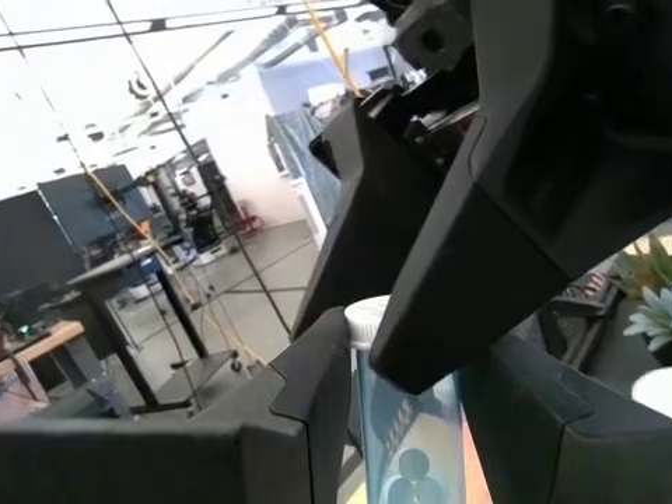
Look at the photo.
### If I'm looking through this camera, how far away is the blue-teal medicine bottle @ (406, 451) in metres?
0.09 meters from the camera.

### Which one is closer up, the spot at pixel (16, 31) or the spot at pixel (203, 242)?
The spot at pixel (16, 31) is in front.

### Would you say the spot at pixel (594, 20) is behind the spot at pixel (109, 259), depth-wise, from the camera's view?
No

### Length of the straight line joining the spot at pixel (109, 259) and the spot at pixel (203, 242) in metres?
approx 3.12 meters

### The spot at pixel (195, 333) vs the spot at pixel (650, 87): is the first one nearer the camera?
No

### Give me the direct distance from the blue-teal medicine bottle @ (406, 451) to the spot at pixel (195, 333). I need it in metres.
Somewhere around 3.19 meters.

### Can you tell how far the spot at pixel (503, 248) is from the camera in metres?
About 0.08 meters from the camera.

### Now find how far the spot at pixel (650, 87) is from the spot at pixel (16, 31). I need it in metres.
Estimated: 4.99 meters.

